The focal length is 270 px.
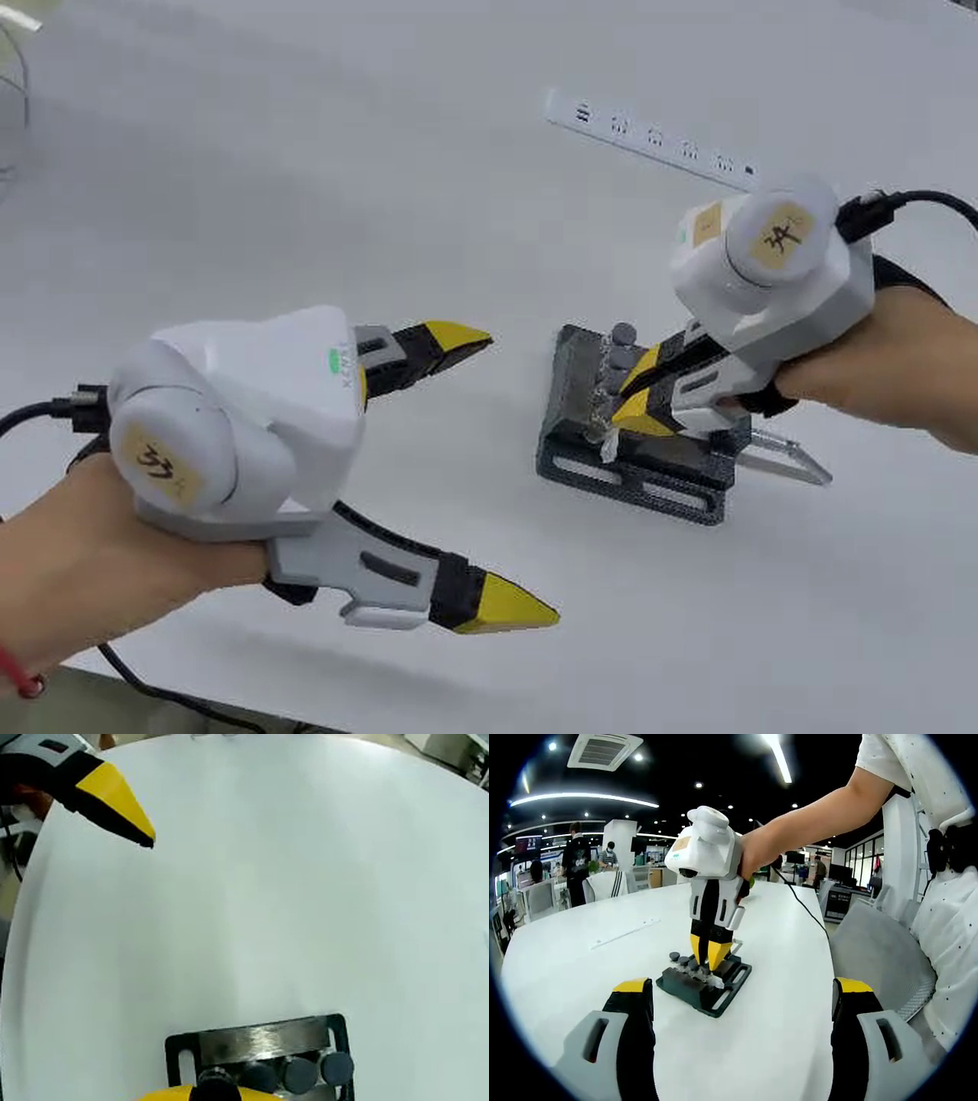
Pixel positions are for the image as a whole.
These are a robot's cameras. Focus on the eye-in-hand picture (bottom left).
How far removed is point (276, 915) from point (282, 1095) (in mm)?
147

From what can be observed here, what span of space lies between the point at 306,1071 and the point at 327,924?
0.464ft

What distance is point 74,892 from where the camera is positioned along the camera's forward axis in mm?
236

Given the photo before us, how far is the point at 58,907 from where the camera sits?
228 mm

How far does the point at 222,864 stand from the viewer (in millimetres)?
256

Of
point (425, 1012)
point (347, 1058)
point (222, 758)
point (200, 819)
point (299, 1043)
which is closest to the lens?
point (347, 1058)

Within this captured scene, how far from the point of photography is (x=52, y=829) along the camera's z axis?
0.937 feet

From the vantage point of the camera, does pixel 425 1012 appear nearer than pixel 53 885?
Yes

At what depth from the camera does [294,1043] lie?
0.144 meters

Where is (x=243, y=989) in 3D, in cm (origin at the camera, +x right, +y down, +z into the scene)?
(0.0, 5.6, 20.1)

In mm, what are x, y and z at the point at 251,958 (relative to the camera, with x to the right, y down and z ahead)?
(6, 33, 214)

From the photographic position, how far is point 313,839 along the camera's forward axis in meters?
0.282

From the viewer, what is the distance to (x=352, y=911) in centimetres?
24.1

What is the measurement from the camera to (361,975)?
0.697ft

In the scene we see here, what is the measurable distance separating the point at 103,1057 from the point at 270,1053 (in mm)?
133

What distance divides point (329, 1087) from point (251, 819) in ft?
0.880

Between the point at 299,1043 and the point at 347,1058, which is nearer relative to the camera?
the point at 347,1058
